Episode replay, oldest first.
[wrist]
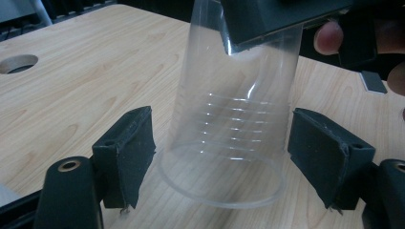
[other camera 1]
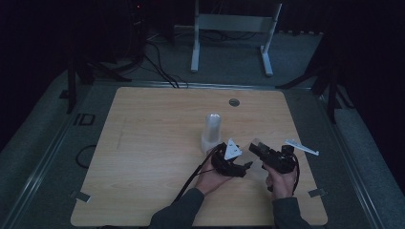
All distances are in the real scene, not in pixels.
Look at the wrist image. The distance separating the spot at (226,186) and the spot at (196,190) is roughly 25 mm.
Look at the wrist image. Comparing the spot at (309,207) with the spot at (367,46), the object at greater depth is the spot at (309,207).
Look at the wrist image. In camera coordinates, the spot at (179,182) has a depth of 167 mm.
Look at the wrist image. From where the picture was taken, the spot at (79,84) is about 253 mm away.
